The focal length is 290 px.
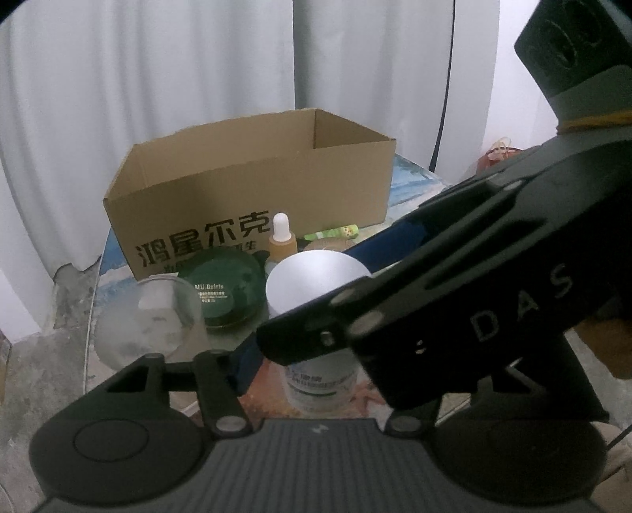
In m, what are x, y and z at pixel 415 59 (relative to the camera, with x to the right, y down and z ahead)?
(0.455, -0.960, 1.030)

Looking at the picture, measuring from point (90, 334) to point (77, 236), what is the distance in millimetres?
1056

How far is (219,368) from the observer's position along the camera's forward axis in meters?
0.09

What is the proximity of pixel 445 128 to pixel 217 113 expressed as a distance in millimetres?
1121

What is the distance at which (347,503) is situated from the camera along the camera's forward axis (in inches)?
1.49

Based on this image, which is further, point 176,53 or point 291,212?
point 176,53

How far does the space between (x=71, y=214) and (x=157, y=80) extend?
1.968ft

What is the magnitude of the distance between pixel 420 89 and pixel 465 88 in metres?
0.23

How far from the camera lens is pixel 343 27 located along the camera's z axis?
2.518 ft

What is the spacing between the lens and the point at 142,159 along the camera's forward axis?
0.33 metres

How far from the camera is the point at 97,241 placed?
95.3cm

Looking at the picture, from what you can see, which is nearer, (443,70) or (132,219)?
(132,219)

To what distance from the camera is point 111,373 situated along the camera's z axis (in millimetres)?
169

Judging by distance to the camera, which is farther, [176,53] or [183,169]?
[176,53]

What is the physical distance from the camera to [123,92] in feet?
2.26

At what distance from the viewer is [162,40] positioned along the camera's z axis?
0.64 metres

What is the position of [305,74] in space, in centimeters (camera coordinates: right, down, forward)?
(-4.0, -71.9, 91.2)
